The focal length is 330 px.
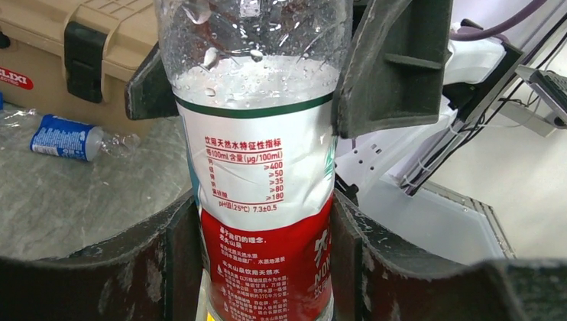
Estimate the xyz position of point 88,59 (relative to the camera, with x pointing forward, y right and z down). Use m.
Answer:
(0.435, -0.261, -0.136)

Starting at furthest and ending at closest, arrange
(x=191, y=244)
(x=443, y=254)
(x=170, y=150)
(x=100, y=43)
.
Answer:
(x=443, y=254) > (x=170, y=150) > (x=100, y=43) > (x=191, y=244)

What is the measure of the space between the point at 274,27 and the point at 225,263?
0.07 m

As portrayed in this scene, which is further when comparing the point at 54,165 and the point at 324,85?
the point at 54,165

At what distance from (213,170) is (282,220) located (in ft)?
0.08

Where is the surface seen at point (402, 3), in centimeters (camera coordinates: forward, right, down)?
(10.6, 3.9, -5.2)

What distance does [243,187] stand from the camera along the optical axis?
0.09 meters

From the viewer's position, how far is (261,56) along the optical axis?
81 mm

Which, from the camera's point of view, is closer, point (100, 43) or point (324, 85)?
point (324, 85)

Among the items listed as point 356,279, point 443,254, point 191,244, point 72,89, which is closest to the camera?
point 356,279

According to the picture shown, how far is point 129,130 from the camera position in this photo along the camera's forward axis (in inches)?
21.11

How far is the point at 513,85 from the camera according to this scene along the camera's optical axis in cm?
62.1

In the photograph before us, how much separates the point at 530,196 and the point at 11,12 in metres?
1.19

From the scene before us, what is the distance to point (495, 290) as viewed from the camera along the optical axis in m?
0.03

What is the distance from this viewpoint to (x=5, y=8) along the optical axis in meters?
0.41

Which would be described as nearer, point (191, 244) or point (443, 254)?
point (191, 244)

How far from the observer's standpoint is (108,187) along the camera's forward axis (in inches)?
19.72

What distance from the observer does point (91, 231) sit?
0.44 metres

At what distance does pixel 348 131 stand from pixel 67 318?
7.1 cm

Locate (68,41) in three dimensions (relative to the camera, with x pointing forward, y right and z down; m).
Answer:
(0.422, -0.280, -0.155)

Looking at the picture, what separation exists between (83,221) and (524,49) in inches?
29.80

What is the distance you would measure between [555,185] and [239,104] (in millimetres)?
1109

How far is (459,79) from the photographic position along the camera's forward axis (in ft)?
1.35
